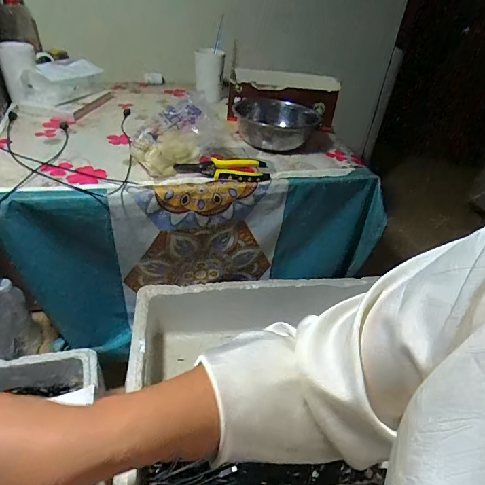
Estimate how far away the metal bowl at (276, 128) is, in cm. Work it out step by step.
Edge pixels: (232, 107), (320, 122)
True size ≈ 19.5 cm
Size in the image = √((320 − 232)² + (122 − 107)²) = 89 px
Focal length ≈ 380 px
Distance from the camera = focal length × true size ÷ size in the image = 380 × 19.5 ÷ 89 = 83.3 cm
